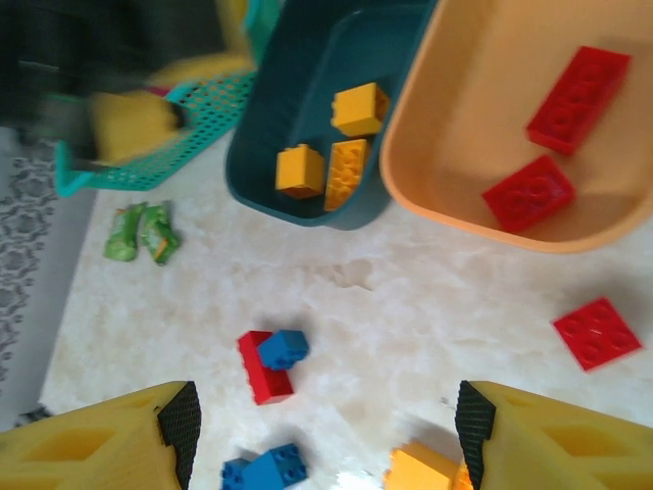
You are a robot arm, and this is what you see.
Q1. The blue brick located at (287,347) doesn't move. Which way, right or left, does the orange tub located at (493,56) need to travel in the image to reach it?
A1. left

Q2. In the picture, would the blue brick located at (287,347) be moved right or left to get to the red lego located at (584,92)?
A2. right

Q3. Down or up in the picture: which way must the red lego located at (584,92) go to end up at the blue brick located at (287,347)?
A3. down

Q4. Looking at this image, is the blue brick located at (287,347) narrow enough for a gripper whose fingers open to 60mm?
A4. yes

